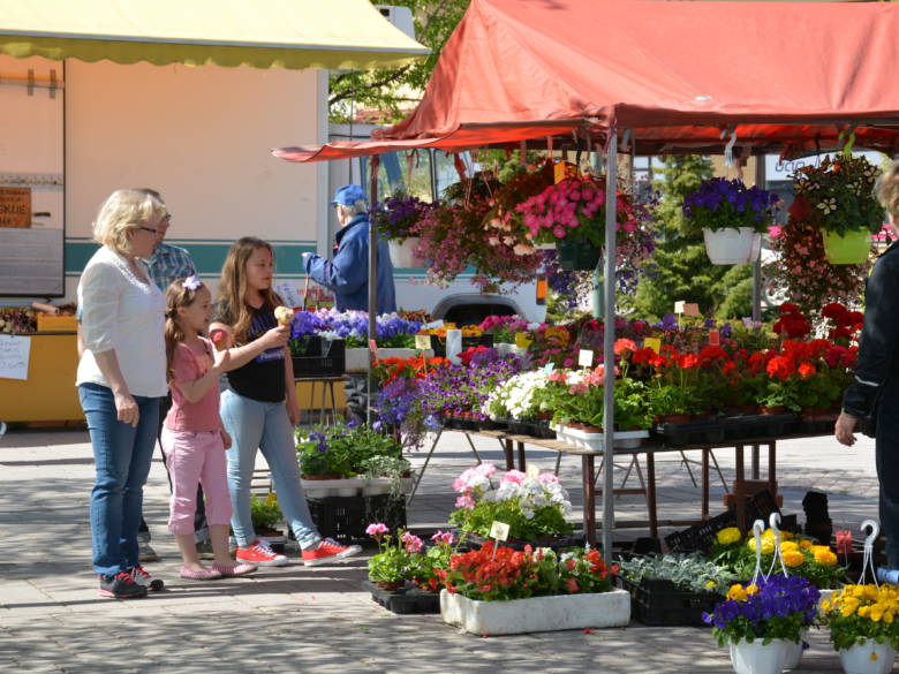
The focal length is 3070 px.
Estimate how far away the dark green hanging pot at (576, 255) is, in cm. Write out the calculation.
Opposite edges: (557, 254), (601, 254)
Real size ≈ 21.7 cm
Size in the image = 601 - 557 = 44 px
Depth = focal length * real size / size in the image = 3070 * 21.7 / 44 = 1514.1 cm
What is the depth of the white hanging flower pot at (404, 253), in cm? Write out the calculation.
Opposite edges: (390, 253), (421, 253)
Real size ≈ 17.6 cm
Size in the image = 421 - 390 = 31 px
Depth = focal length * real size / size in the image = 3070 * 17.6 / 31 = 1743.0 cm
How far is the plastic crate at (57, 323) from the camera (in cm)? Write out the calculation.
Opposite edges: (36, 322), (77, 324)
Real size ≈ 34.6 cm
Size in the image = sqrt((77 - 36)^2 + (324 - 322)^2) = 41 px
Depth = focal length * real size / size in the image = 3070 * 34.6 / 41 = 2590.8 cm
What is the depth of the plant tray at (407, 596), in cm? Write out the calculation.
Opposite edges: (368, 591), (439, 600)
Real size ≈ 31.0 cm
Size in the image = sqrt((439 - 368)^2 + (600 - 591)^2) = 72 px
Depth = focal length * real size / size in the image = 3070 * 31.0 / 72 = 1321.8 cm
